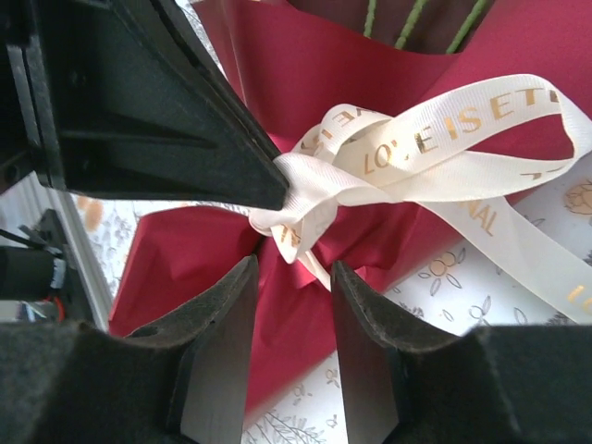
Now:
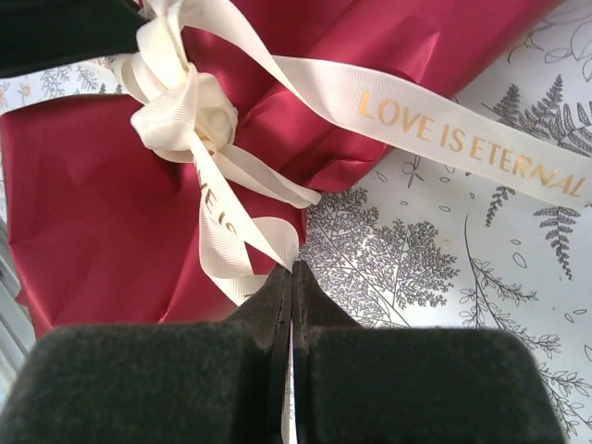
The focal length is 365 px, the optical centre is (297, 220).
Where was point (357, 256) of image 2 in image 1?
hidden
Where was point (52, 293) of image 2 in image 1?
hidden
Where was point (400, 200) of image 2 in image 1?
hidden
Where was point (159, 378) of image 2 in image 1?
on the gripper
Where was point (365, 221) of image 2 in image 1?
hidden
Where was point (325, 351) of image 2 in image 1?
on the gripper
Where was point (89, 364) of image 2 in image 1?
on the gripper
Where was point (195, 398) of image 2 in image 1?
on the gripper
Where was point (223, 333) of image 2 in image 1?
on the gripper
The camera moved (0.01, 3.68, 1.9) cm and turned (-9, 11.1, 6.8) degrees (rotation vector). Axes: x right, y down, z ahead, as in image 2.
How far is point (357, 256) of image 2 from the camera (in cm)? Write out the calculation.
Match in image 1: hidden, so can't triangulate
Estimated depth ≈ 21.2 cm
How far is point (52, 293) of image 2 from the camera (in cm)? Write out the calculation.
Match in image 1: hidden, so can't triangulate
Estimated depth ≈ 16.8 cm
